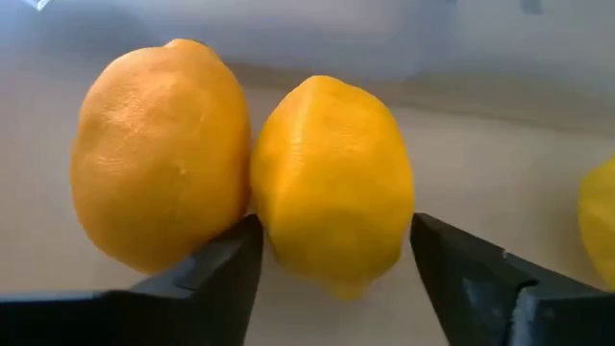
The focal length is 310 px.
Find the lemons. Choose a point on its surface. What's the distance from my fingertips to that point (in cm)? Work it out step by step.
Where the fingertips would meet: pixel (343, 227), depth ≈ 10.9 cm
Lemons: pixel (332, 183), depth ≈ 8.3 cm
Ahead = object depth - fingertip depth = 8.3 - 10.9 = -2.6 cm
Right of the fingertips ≈ -0.6 cm
Down from the fingertips ≈ -1.6 cm
Total distance = sqrt(ahead^2 + right^2 + down^2) = sqrt((-2.6)^2 + (-0.6)^2 + (-1.6)^2) = 3.1 cm
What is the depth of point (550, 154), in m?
0.136
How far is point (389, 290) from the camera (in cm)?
12.7
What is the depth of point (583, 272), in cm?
12.8
